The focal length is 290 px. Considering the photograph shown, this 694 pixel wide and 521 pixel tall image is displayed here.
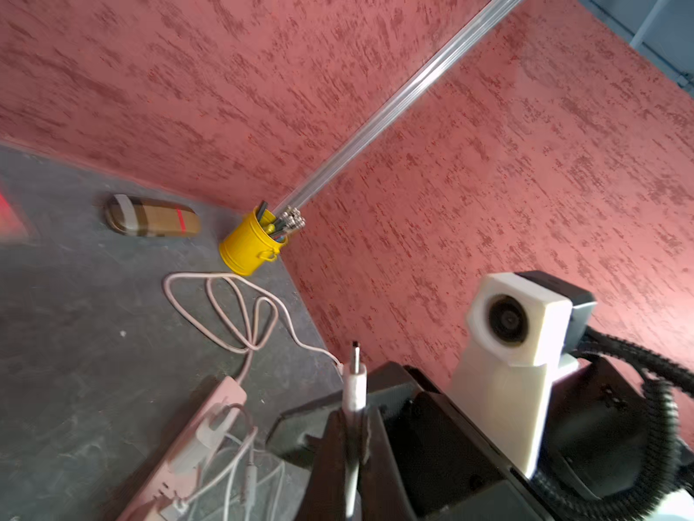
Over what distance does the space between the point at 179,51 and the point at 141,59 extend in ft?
0.171

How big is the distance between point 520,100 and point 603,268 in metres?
0.408

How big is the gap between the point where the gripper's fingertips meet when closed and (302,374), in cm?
57.3

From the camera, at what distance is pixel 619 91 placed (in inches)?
24.61

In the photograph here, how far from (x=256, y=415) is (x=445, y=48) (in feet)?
2.918

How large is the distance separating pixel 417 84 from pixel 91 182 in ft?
2.454

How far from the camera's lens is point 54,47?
1.205 feet

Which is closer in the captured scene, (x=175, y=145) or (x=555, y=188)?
(x=175, y=145)

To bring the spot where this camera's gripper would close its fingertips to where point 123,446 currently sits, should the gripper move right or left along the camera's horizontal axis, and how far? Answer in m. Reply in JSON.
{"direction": "left", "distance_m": 0.243}

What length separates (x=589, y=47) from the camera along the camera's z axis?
2.141ft

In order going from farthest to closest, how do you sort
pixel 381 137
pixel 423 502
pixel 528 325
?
pixel 381 137 > pixel 423 502 > pixel 528 325

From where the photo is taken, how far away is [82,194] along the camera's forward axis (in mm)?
451

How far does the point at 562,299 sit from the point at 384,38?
68.9 centimetres

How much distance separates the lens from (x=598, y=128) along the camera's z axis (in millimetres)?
636

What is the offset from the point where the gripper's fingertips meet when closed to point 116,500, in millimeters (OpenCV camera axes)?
(-228, 171, 197)

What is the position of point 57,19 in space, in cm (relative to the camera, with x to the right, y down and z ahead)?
(-34.1, -26.7, 34.9)

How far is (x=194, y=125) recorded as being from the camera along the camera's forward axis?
551 millimetres

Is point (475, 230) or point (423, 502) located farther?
point (475, 230)

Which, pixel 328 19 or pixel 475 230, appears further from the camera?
pixel 475 230

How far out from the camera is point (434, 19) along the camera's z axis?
2.167 feet

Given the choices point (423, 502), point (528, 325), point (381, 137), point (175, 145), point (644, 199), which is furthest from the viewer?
point (381, 137)

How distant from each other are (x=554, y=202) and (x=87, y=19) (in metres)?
0.860

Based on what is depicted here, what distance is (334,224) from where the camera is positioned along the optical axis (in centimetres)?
87.4

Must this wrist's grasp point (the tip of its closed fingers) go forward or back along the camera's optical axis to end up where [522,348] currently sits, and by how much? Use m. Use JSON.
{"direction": "forward", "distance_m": 0.025}

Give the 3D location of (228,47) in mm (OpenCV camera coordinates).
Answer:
(-189, -321, 471)

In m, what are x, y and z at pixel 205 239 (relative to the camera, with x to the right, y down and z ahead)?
(-0.299, -0.041, 0.625)

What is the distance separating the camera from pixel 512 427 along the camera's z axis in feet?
0.435
